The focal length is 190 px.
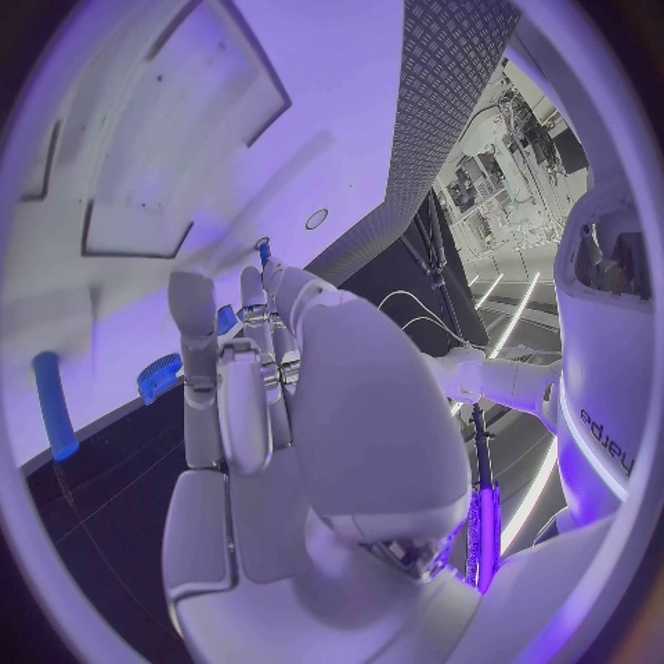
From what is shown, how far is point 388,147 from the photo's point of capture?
11.8 centimetres

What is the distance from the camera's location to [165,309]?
0.109m

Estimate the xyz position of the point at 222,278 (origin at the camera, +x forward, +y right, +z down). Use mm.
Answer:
(131, -80, -33)

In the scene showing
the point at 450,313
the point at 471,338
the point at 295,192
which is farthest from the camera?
the point at 471,338

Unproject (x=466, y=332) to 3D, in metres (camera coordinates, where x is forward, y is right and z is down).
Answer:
(1.190, 1.079, 0.008)

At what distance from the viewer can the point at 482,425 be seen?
51.4cm

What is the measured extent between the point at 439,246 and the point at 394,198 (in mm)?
450

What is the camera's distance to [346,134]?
8.7cm

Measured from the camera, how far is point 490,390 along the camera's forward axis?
0.349 m

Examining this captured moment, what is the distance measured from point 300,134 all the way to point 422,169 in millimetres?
198

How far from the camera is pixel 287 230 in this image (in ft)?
0.447

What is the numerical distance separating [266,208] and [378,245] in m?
0.440

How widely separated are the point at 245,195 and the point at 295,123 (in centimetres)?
3.7

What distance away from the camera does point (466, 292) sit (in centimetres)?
120.2

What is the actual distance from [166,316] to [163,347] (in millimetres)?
62

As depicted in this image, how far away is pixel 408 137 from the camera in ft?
0.396

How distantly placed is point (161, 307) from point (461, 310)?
158.6 centimetres

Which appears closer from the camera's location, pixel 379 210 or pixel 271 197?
pixel 271 197

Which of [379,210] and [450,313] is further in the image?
[450,313]

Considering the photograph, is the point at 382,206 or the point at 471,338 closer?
the point at 382,206

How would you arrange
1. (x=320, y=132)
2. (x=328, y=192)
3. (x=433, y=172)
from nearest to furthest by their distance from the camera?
(x=320, y=132) < (x=328, y=192) < (x=433, y=172)

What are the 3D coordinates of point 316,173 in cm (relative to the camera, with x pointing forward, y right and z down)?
(10.3, -0.6, -8.0)

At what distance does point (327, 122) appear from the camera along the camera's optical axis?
7.3 cm
